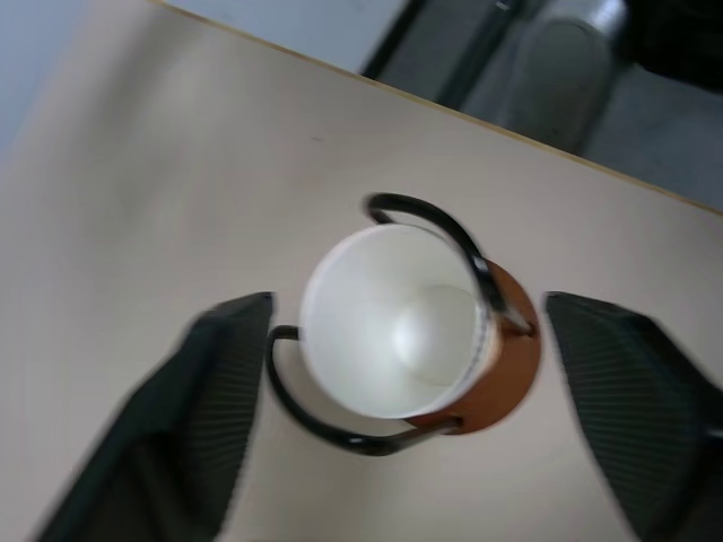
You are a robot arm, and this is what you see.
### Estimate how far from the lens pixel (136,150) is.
39.8 centimeters

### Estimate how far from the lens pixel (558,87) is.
40.7 centimeters

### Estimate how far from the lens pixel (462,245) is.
15.5 centimeters

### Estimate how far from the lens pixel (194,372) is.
6.7 centimeters

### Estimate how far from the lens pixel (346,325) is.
21.1 centimeters

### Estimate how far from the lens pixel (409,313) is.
24.8 centimeters

